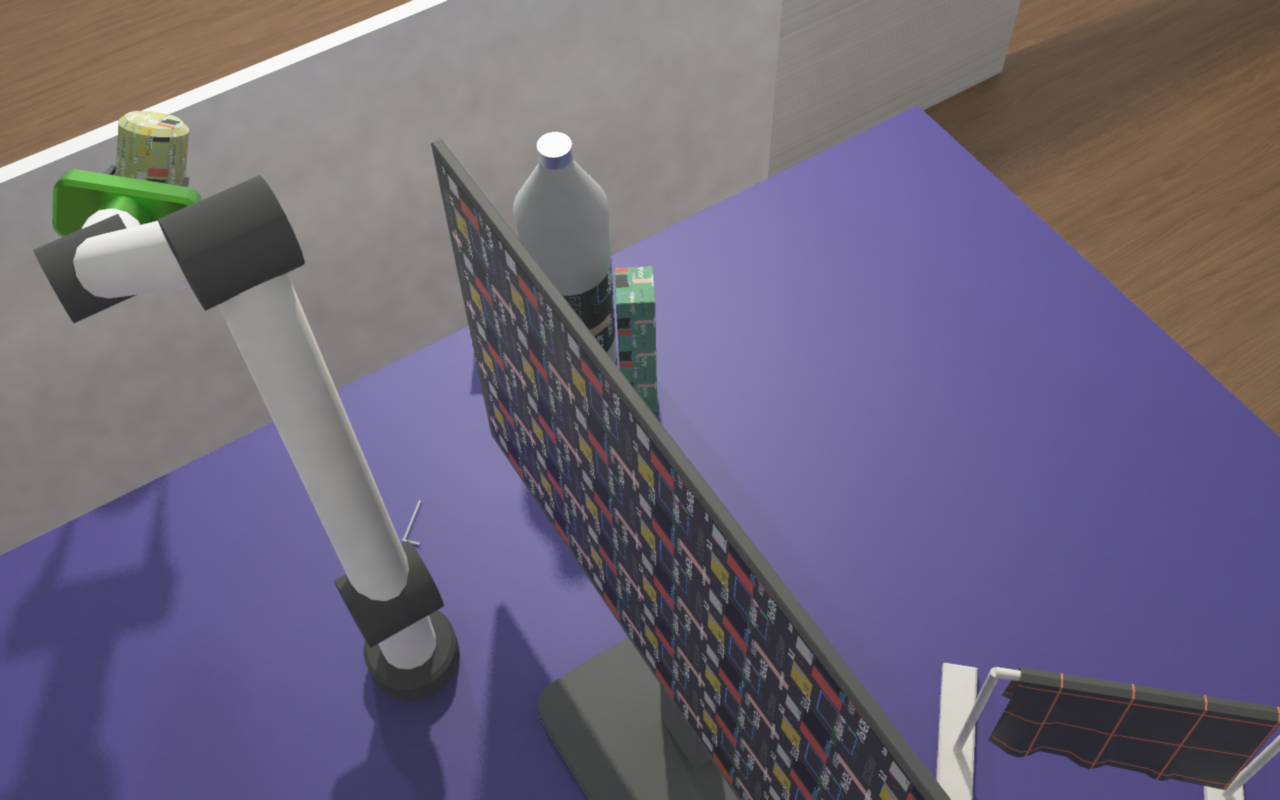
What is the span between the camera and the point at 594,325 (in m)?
1.32

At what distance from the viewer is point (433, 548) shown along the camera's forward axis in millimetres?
1293

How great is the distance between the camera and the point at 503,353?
101.0cm

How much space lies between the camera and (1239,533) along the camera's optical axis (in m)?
1.28

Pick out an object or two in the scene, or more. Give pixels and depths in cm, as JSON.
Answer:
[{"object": "box", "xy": [637, 330], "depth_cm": 126.4}]

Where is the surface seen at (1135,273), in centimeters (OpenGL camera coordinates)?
(96.1, 24.5, -257.6)

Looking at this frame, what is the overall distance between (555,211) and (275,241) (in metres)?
0.40

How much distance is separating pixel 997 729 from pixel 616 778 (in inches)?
12.78

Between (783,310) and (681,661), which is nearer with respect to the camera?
(681,661)

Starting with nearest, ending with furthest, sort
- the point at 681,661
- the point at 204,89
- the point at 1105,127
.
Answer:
1. the point at 681,661
2. the point at 204,89
3. the point at 1105,127

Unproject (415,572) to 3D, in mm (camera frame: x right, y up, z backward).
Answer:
(-185, -142, -1093)

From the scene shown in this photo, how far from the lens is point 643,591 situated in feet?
3.18

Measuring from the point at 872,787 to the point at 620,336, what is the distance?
2.075 ft

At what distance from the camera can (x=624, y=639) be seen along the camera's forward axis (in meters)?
1.23

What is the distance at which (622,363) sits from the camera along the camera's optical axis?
1.31 meters

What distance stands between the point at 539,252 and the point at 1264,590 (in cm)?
75.0

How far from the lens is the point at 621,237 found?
1.99m

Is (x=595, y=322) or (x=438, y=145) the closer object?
(x=438, y=145)
